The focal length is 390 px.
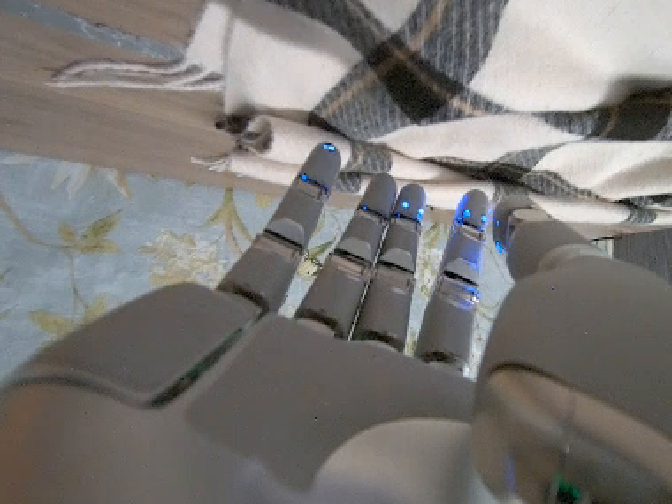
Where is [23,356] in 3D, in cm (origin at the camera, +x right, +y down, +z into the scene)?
(-28.0, 8.9, 42.6)

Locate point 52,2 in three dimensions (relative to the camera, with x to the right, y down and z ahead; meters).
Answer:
(-0.129, -0.108, 0.212)

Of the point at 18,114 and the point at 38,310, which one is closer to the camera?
the point at 18,114

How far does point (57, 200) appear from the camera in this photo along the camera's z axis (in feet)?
1.470

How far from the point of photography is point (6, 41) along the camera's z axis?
248 mm

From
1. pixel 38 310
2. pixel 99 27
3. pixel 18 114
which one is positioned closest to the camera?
pixel 99 27

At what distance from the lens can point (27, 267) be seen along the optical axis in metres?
0.434

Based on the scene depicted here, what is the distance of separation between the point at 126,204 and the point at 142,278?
2.96 inches

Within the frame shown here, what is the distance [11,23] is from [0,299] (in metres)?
0.278

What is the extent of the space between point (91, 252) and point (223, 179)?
144mm

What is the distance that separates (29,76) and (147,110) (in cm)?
6.2

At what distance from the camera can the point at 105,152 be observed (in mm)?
416

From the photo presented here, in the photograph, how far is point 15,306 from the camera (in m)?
0.428

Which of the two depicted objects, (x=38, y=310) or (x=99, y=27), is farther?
(x=38, y=310)

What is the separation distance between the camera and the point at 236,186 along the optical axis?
20.00 inches

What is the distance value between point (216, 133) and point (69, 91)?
92 millimetres

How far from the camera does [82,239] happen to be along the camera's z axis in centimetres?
45.3

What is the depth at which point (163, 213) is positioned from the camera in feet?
1.591

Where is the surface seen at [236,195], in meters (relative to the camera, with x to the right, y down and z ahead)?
(-0.118, -0.065, 0.522)

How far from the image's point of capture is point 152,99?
0.298 meters

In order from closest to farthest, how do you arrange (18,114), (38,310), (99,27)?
(99,27), (18,114), (38,310)

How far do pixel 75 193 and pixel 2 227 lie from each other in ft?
0.199
